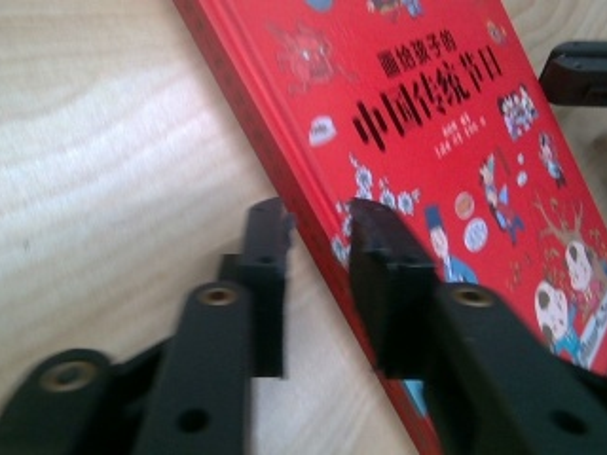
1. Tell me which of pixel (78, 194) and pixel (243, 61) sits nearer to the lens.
pixel (78, 194)
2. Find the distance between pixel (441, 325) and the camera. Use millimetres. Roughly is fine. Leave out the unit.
73
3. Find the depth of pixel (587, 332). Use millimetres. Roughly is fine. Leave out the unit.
204
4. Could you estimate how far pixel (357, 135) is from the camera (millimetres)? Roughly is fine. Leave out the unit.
140
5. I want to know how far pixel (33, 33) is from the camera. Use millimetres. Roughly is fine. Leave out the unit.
97
